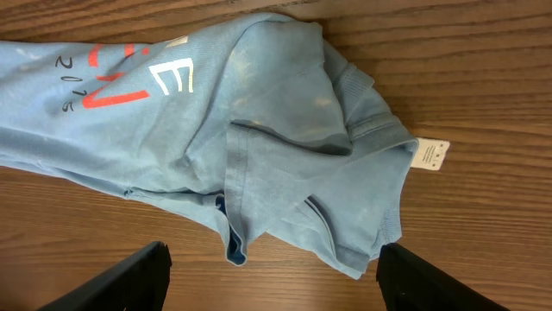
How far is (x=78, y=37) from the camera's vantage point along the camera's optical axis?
215 millimetres

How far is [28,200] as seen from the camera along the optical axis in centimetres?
32.0

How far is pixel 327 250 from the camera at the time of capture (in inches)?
9.54

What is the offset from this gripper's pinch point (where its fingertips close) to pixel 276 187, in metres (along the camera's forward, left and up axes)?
(0.104, -0.002, 0.012)

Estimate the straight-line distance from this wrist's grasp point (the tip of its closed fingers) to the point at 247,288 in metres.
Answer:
0.274

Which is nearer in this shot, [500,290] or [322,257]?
[322,257]

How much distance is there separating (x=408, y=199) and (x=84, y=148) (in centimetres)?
28.5

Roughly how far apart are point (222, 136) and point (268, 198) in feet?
0.186

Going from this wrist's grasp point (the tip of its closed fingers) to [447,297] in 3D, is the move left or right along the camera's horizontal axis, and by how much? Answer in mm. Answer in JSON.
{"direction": "right", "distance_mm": 38}

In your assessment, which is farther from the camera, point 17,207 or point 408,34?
point 17,207

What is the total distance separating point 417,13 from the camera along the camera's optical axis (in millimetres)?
173

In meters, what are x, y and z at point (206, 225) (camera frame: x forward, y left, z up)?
(0.273, 0.065, -0.070)

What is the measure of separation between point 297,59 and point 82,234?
0.335 metres

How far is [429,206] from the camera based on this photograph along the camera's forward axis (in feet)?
0.788

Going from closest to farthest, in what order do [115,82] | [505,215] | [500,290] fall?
[115,82] < [505,215] < [500,290]

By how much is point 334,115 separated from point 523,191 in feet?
0.573

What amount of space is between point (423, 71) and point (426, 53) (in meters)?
0.012

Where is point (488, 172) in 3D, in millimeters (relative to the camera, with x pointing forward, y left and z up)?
(217, -168, -14)

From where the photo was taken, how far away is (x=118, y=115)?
219 mm

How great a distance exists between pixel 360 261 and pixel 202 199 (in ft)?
0.479

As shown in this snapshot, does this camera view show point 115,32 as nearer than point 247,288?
Yes

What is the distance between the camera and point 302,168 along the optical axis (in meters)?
0.191

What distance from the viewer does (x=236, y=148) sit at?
19.2 centimetres

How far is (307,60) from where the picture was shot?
0.168 m

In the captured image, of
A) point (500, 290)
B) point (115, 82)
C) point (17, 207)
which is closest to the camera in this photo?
point (115, 82)

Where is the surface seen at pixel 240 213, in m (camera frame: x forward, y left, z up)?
(0.208, 0.025, -0.044)

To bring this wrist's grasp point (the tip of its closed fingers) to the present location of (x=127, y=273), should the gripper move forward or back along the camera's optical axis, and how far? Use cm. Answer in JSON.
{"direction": "back", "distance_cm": 2.6}
